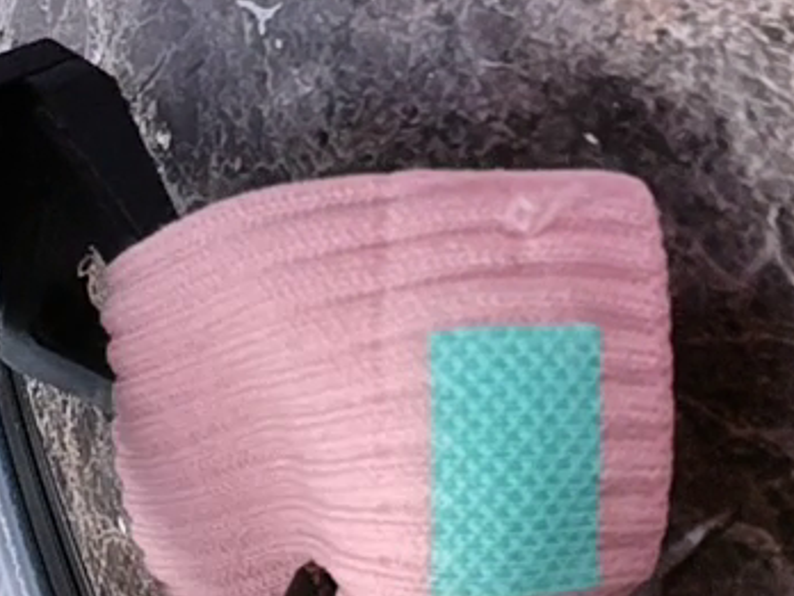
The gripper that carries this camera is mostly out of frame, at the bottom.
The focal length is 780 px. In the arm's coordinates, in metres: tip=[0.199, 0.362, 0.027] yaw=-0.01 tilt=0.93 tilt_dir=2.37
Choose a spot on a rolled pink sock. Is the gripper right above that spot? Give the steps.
Rolled pink sock: at (384, 419)
Going straight down, the gripper lands at: (419, 584)
Offset right in the image ≈ 0.009 m (as if seen from straight overhead; perspective puts the point's pixel left of the landing spot)
Offset up in the image ≈ 0.020 m
Image right, in the arm's axes = (cos(yaw), sin(yaw)) = (cos(-0.01), sin(-0.01)) = (1.000, -0.010)
Image up, in the arm's axes = (-sin(yaw), cos(yaw)) = (0.010, 1.000)
Move = offset right × image right + offset up × image up = 0.009 × (1.000, -0.010) + 0.020 × (0.010, 1.000) = (0.009, 0.020) m
Target = tip + move = (0.199, 0.362) + (0.009, 0.020) = (0.208, 0.382) m
Length of the move = √(0.009² + 0.020²) = 0.022 m
Lined up (within 0.02 m)? 0.022 ≥ 0.02, so no
